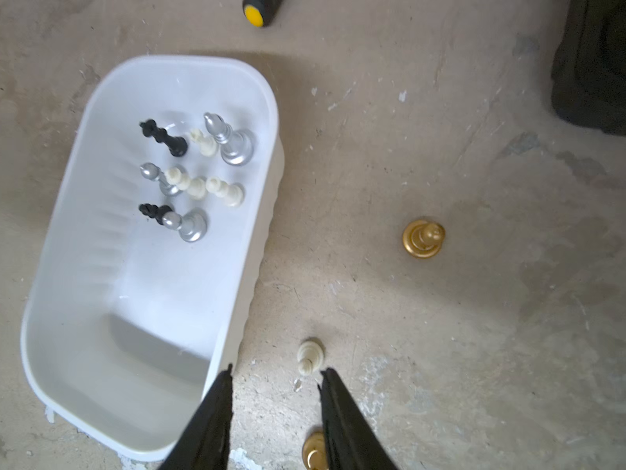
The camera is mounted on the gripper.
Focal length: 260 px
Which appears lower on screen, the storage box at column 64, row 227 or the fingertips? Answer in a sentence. The fingertips are lower in the image.
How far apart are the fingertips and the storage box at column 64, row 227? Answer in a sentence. The distance from the fingertips to the storage box at column 64, row 227 is 8.2 in.
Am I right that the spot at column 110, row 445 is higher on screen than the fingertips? No.
